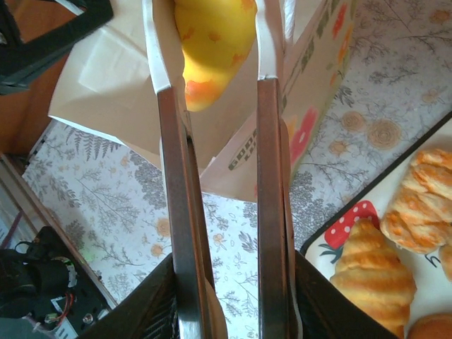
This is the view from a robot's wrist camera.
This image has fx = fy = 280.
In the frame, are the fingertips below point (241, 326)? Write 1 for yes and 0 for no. 0.
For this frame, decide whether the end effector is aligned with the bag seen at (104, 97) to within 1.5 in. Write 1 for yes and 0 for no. 0
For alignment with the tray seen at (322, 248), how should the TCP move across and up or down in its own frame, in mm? It's 115 mm right and 166 mm down in the gripper's frame.
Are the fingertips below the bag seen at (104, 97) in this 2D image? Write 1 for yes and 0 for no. 1.
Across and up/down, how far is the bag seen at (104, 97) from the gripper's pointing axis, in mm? The in-plane displacement from the gripper axis to the bag seen at (104, 97) amounts to 85 mm left and 34 mm up.
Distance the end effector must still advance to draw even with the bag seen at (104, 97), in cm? 11.5 cm more.
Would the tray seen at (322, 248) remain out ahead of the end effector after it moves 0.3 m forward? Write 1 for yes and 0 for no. 0
